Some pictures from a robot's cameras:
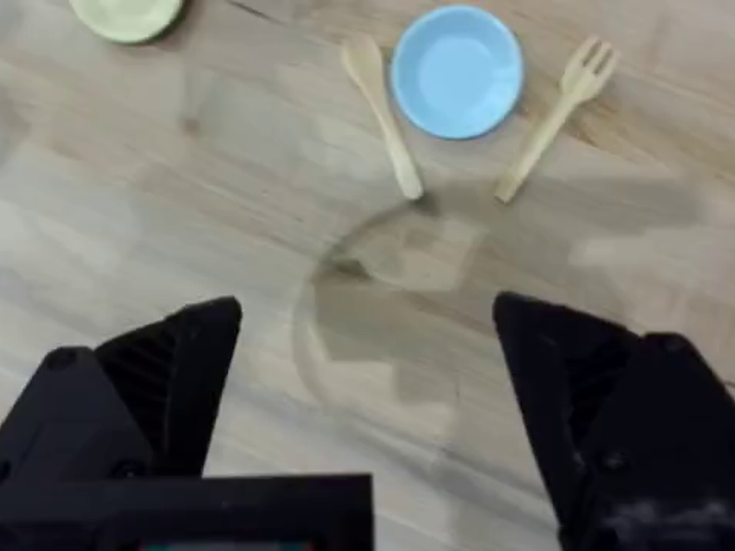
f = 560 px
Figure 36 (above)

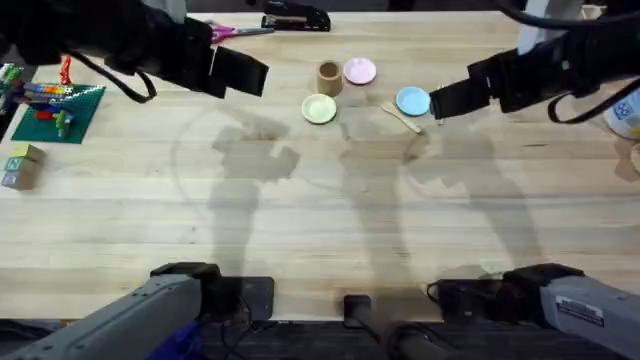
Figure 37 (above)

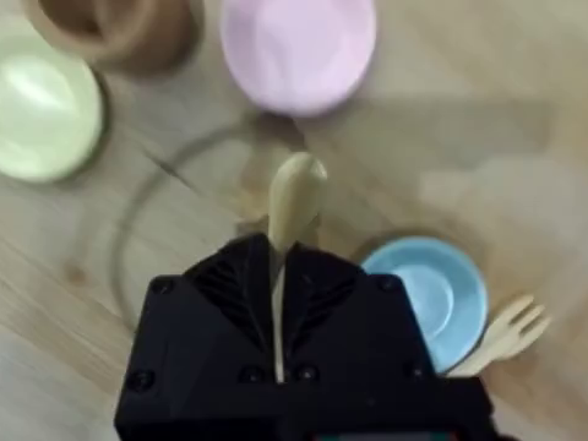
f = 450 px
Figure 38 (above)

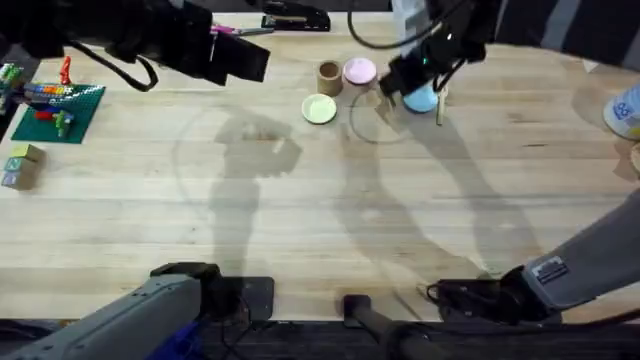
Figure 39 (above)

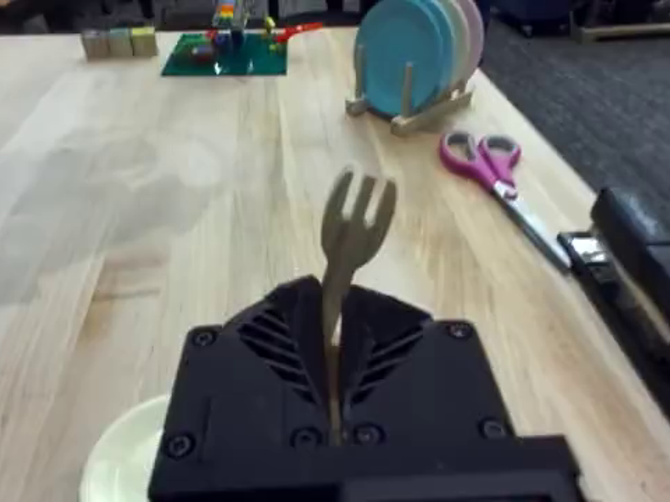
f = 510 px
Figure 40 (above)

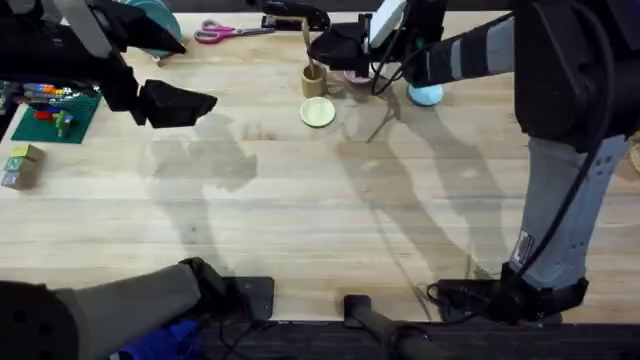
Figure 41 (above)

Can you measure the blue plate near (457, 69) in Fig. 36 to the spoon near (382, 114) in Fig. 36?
5cm
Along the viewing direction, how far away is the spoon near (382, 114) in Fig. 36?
36cm
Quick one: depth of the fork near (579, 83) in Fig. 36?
34cm
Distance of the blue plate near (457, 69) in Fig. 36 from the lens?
35cm
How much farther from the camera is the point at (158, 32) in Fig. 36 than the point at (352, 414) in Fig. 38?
26cm
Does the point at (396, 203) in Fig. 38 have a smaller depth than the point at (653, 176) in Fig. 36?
yes
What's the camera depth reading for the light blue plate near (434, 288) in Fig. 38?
26cm
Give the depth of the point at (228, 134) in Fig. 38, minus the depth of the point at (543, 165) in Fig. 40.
-24cm
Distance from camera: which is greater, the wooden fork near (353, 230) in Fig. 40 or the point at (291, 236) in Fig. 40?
the point at (291, 236) in Fig. 40
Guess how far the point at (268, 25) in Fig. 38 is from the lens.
23cm
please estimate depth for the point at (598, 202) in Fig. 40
35cm
